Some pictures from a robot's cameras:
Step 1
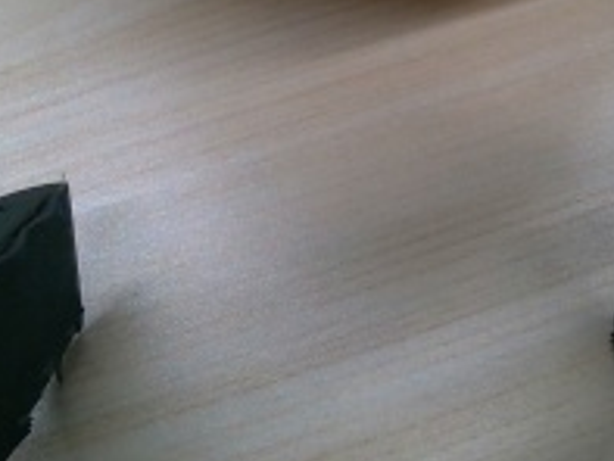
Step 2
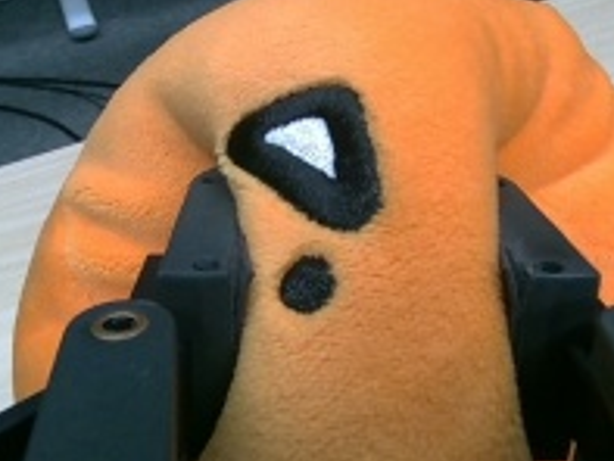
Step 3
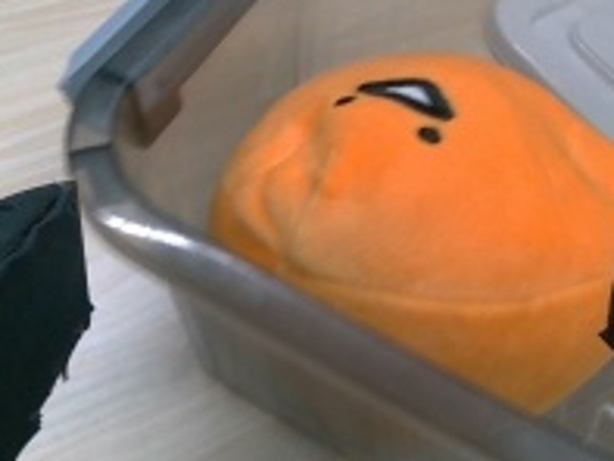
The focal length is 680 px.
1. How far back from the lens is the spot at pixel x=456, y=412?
The spot at pixel x=456, y=412 sits about 5.0 in away.
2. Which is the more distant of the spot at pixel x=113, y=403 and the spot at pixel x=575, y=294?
My answer is the spot at pixel x=113, y=403.
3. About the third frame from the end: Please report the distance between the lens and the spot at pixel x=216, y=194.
The camera is 4.5 in from the spot at pixel x=216, y=194.
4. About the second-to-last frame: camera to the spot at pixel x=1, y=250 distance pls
The camera is 15.4 in from the spot at pixel x=1, y=250.
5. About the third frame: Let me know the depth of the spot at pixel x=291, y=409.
I'd estimate 9.2 in.
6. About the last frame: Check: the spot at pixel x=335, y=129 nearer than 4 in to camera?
No.
